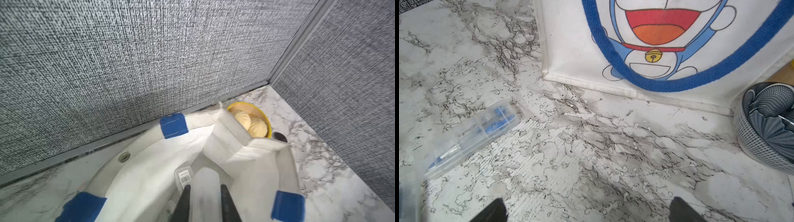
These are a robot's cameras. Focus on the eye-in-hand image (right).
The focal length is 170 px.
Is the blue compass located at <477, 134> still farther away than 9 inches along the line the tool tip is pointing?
no
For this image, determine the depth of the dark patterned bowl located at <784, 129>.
9.1 inches
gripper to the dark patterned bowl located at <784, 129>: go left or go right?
right
